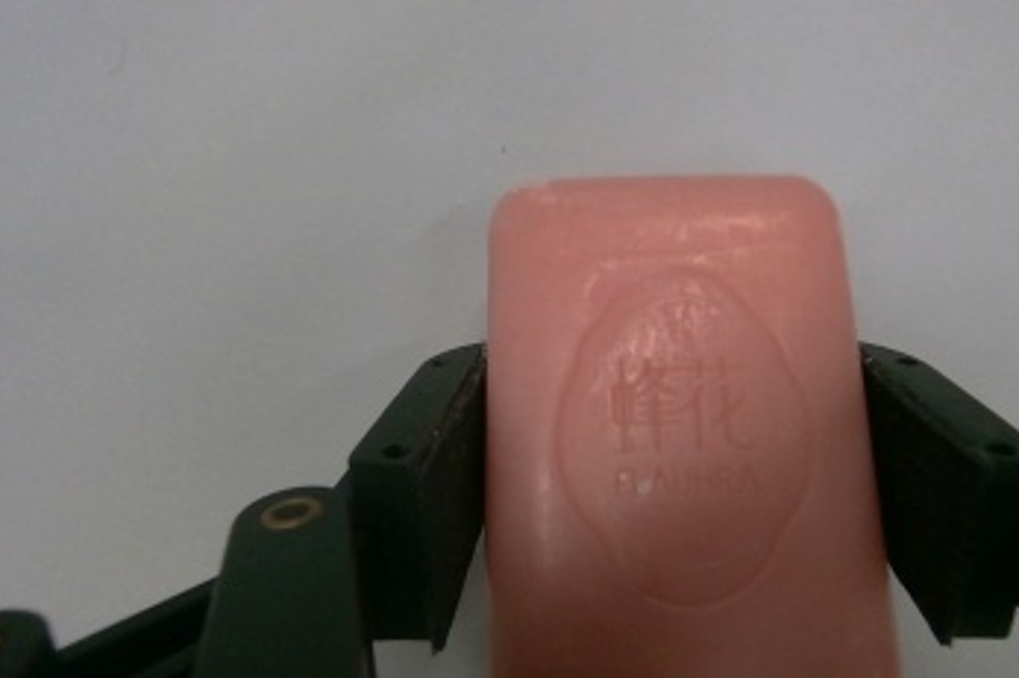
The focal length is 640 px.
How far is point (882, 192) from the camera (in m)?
0.122
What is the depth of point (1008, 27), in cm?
13.2
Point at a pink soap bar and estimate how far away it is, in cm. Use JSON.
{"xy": [685, 535], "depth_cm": 7.0}
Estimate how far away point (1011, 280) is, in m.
0.118
